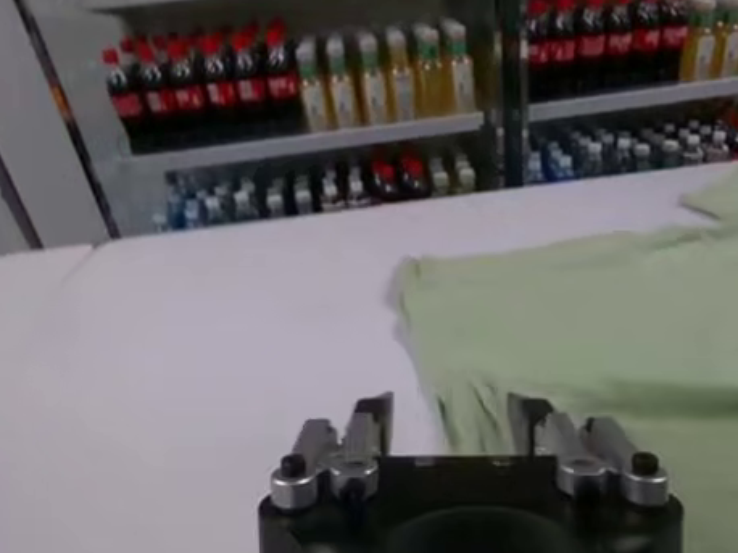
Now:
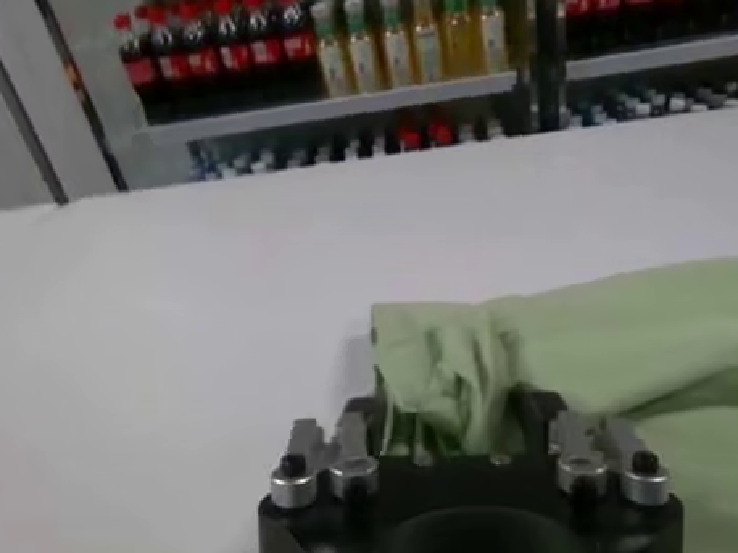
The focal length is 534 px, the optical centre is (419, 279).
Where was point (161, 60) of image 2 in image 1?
[149, 95]
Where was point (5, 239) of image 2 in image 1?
[55, 276]
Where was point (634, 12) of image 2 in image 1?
[586, 64]
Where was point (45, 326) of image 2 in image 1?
[125, 355]
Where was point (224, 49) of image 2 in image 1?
[211, 86]
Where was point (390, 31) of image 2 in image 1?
[369, 73]
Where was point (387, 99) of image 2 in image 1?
[364, 135]
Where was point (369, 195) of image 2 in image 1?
[385, 240]
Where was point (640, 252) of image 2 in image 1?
[611, 291]
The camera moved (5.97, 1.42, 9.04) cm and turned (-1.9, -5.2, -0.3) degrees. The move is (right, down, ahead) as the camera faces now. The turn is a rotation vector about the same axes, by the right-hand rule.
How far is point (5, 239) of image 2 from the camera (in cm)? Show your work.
In image 1: (55, 276)
Lens distortion: small
Without the rotation = (55, 276) rotated by (1.9, 5.2, 0.3) degrees = (122, 257)
Disparity in x = 122 - 5 = 117 px
Pixels from centre = 122 - 419 = -297 px
Depth = (focal length · move right - pixels from centre · move ahead) / disparity = (534 · 5.97 - (-297) · 9.04) / 117 = (3187.98 - (-2684.88)) / 117 = 5872.86 / 117 = 50.2 cm
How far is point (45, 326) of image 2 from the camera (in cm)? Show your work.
In image 1: (125, 355)
Lens distortion: small
Without the rotation = (125, 355) rotated by (1.9, 5.2, 0.3) degrees = (186, 333)
Disparity in x = 186 - 45 = 141 px
Pixels from centre = 186 - 419 = -233 px
Depth = (focal length · move right - pixels from centre · move ahead) / disparity = (534 · 5.97 - (-233) · 9.04) / 141 = (3187.98 - (-2106.32)) / 141 = 5294.3 / 141 = 37.5 cm
